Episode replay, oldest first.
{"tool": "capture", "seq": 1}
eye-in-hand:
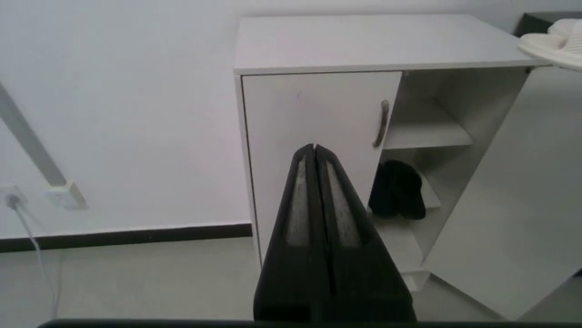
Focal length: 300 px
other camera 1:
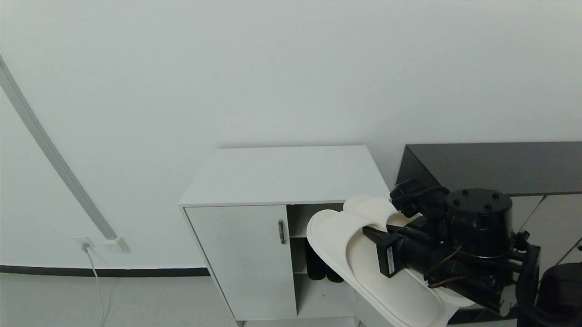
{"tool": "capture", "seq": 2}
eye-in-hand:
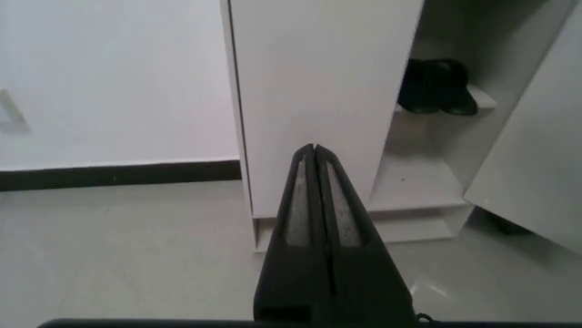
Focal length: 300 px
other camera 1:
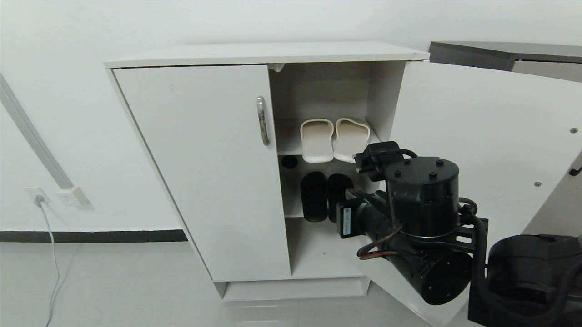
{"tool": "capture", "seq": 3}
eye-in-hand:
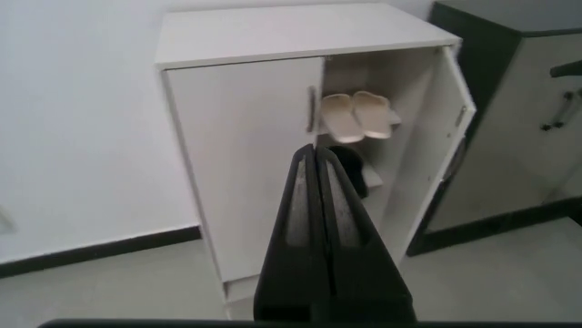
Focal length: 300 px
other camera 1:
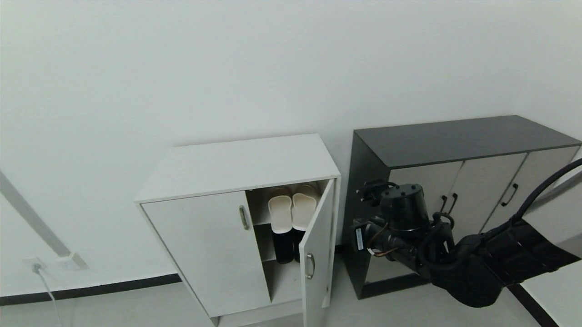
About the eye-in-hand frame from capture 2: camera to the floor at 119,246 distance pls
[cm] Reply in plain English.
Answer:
From the lens, the floor at 119,246 is about 66.0cm away.
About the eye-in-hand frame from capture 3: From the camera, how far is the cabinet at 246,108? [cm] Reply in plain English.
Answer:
Relative to the camera, the cabinet at 246,108 sits at a depth of 43.6cm.
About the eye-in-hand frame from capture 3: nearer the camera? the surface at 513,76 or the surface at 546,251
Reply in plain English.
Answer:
Between the surface at 513,76 and the surface at 546,251, the one more in the foreground is the surface at 513,76.
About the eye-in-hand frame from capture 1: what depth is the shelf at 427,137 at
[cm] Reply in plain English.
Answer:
The distance from the camera to the shelf at 427,137 comes out to 59.1cm.
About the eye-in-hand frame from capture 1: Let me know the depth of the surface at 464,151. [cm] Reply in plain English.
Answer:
The distance from the camera to the surface at 464,151 is 61.4cm.
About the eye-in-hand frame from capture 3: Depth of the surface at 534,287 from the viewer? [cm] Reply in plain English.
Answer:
The z-distance from the camera to the surface at 534,287 is 92.5cm.
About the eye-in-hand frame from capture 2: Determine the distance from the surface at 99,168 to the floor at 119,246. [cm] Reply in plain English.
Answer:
Taking depth into account, the surface at 99,168 and the floor at 119,246 are 21.4cm apart.
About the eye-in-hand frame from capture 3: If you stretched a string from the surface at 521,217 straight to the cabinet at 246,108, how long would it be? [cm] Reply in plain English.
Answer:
Between the surface at 521,217 and the cabinet at 246,108, the distance is 110.9cm.
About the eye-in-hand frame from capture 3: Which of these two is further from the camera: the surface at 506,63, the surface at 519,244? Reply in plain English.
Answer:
Of the surface at 506,63 and the surface at 519,244, the more distant from the viewpoint is the surface at 519,244.
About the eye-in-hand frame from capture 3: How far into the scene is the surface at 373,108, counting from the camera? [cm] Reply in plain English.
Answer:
The depth of the surface at 373,108 is 61.8cm.
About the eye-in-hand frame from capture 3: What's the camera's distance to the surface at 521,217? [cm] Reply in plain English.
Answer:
The surface at 521,217 has a depth from the camera of 104.7cm.
